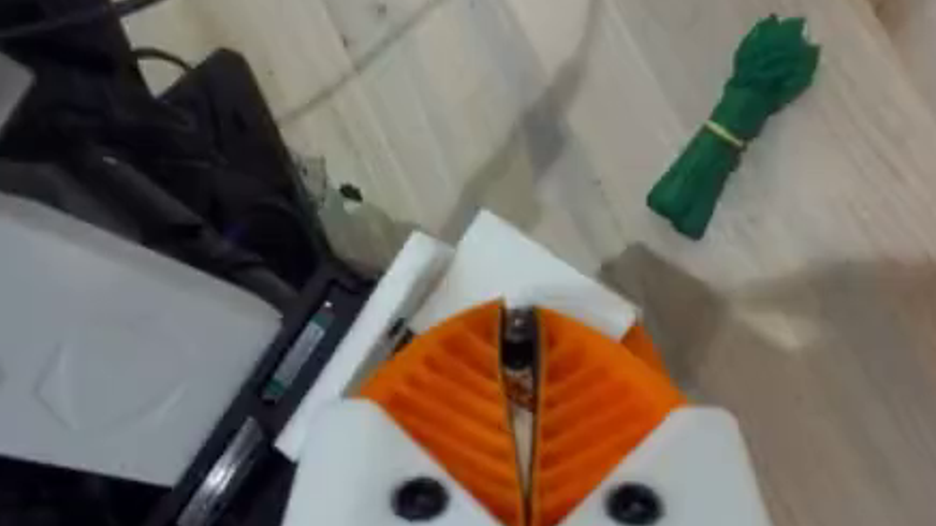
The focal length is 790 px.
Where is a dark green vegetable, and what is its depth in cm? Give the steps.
Position in the image: (735, 123)
Endpoints: (665, 217), (804, 21)
Apparent size = sqrt((804 - 665)^2 + (217 - 21)^2) = 240 px
Physical size ≈ 9.7 cm
Distance = focal length * physical size / apparent size = 790 * 9.7 / 240 = 31.9 cm
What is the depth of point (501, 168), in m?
0.397
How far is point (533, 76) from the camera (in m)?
0.390
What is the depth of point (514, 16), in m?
0.393
